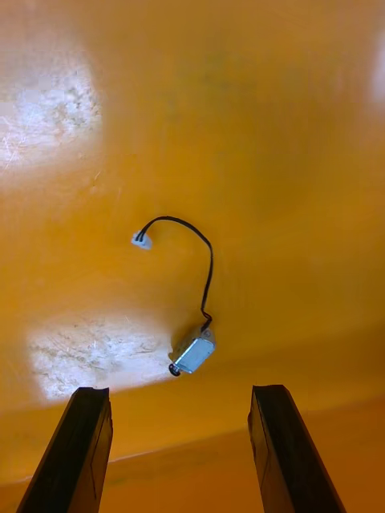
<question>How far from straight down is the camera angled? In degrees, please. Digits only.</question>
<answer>24</answer>
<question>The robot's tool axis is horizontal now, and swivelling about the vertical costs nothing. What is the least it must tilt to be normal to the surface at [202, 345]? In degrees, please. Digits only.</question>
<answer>86</answer>
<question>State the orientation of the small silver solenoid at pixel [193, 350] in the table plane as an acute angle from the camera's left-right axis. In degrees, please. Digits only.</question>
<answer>51</answer>
